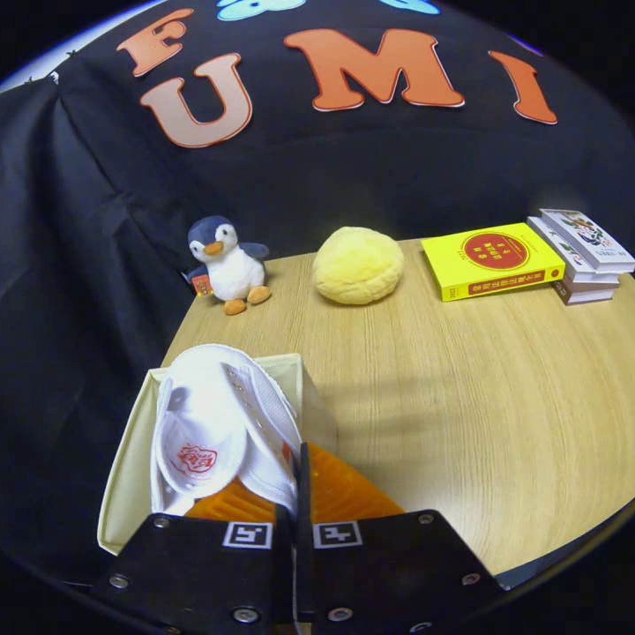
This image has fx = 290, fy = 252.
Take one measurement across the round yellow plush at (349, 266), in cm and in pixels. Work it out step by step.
Real size ≈ 16.2 cm
Edges: (313, 262), (404, 272)
Size in pixels = √((404 - 313)² + (272 - 262)²) = 92 px
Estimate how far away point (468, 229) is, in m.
0.606
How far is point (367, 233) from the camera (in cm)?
49.6
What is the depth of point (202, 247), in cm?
52.0
